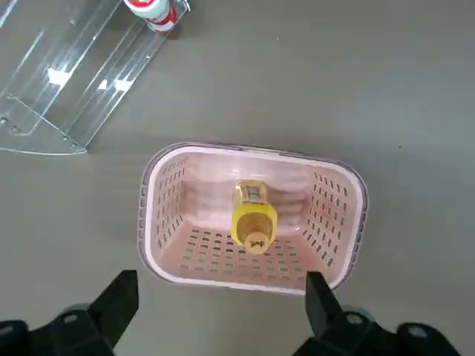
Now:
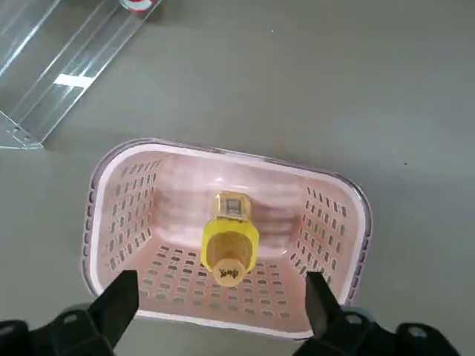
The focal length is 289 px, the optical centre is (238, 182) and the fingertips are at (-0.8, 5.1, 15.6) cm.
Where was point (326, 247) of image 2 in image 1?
[332, 222]
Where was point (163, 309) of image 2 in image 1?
[202, 277]
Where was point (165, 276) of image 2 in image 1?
[199, 253]
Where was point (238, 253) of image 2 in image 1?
[262, 228]
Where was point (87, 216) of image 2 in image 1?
[140, 206]
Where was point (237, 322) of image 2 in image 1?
[262, 285]
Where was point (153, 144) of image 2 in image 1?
[188, 147]
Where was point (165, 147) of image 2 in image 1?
[198, 148]
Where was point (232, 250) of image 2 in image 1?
[258, 226]
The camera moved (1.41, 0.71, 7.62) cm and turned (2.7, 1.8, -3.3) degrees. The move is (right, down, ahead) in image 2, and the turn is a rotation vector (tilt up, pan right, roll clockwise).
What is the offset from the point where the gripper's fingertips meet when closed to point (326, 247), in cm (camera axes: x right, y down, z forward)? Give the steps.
Same point in image 1: (332, 222)
Lens distortion: small
Without the rotation = (332, 222) rotated by (-2.7, -1.8, 3.3) degrees = (320, 241)
Disparity in x = 320 - 326 = -6 px, too small to triangulate
Estimated depth: about 37.3 cm
Right of the camera = (x - centre x) * depth / focal length = (326 - 238) * 37.3 / 289 = 11.4 cm
Down from the camera = (y - centre y) * depth / focal length = (247 - 182) * 37.3 / 289 = 8.4 cm
From the fingertips = (right, down, depth) - fingertips = (11.4, 8.4, 37.3) - (-0.8, 5.1, 15.6) = (12.2, 3.3, 21.7) cm
Between the fingers? no
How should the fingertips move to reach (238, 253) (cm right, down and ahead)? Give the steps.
Same point in image 1: (262, 228)
Lens distortion: small, but the parallax is too slight for a reliable depth
Estimated depth: about 27.2 cm
Right of the camera: about -0.1 cm
Down from the camera: about 6.8 cm
From the fingertips = (right, down, depth) - fingertips = (-0.1, 6.8, 27.2) - (-0.8, 5.1, 15.6) = (0.7, 1.7, 11.6) cm
Between the fingers? no
